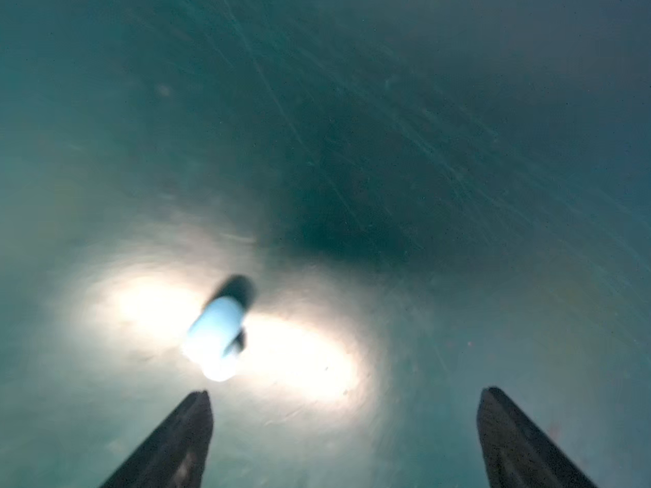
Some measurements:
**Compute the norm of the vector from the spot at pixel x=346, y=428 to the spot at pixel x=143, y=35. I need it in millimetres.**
Somewhere around 150 mm.

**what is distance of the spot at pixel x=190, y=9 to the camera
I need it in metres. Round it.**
It's about 0.10 m away.

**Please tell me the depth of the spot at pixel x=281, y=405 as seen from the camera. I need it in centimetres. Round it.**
14 cm, roughly.

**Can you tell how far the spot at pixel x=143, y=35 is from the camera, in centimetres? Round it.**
About 11 cm.

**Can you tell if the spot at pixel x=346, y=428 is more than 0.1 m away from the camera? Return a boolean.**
True

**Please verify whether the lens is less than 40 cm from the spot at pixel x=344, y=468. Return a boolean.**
True

